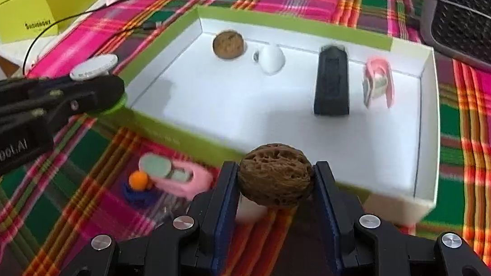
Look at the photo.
Give me the width of the brown walnut, please.
A) 2.9 centimeters B) 5.4 centimeters C) 1.6 centimeters D) 0.9 centimeters
A) 2.9 centimeters
In this image, which is closer: the brown walnut or the grey heater?
A) the grey heater B) the brown walnut
B) the brown walnut
I'd like to know the distance between the brown walnut at (276, 181) and the pink clip at (378, 78).
A) 20.5 centimeters B) 14.6 centimeters
B) 14.6 centimeters
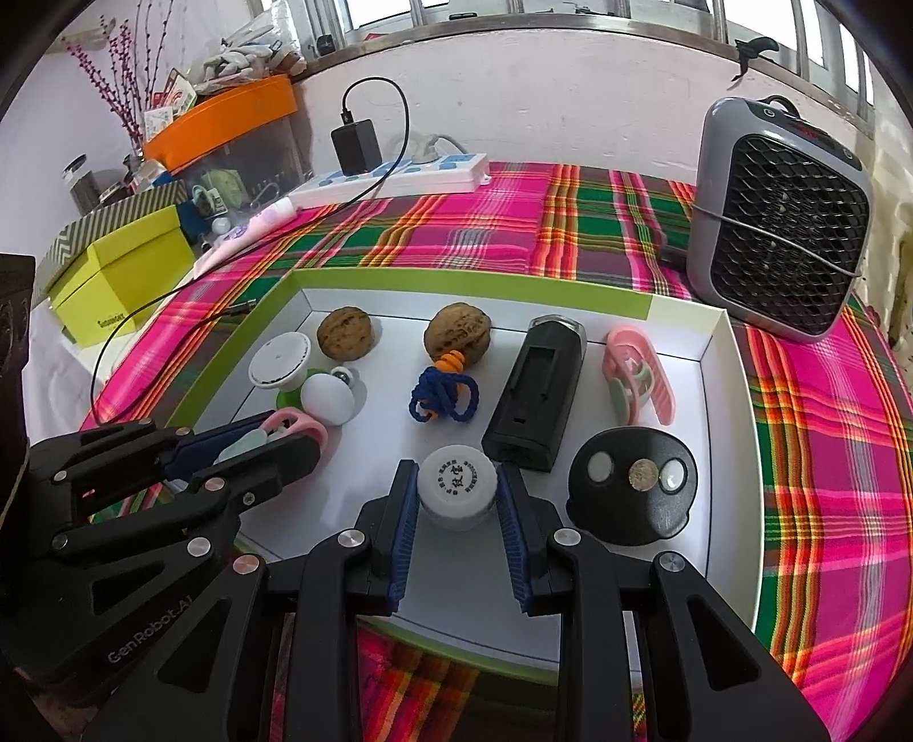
In this image, which is closer: the orange-lidded bin or the white ball?
A) the white ball B) the orange-lidded bin
A) the white ball
I'd like to know the distance between the white power strip at (400, 177) and the small white round jar at (457, 486).
A) 33.4 centimeters B) 59.3 centimeters C) 10.6 centimeters D) 18.8 centimeters
A) 33.4 centimeters
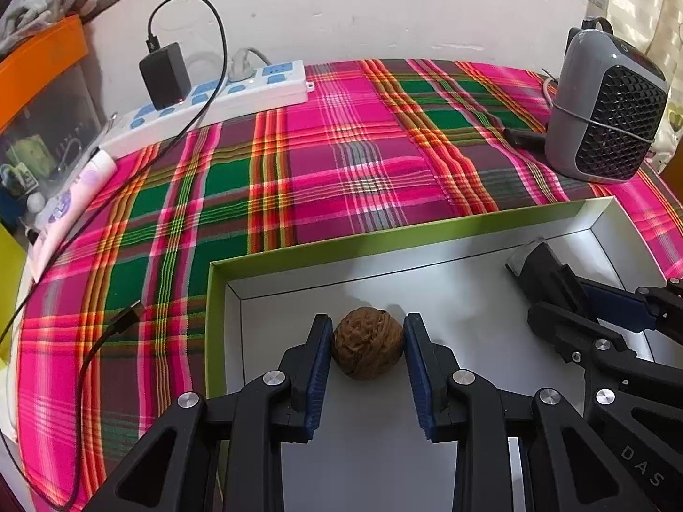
In this image, which is closer: the white power strip or the brown walnut?
A) the brown walnut B) the white power strip
A) the brown walnut
I'd like to know the distance between the white power strip at (216, 103) and the green-rimmed box at (391, 235).
A) 23.1 centimeters B) 11.5 centimeters C) 46.6 centimeters
A) 23.1 centimeters
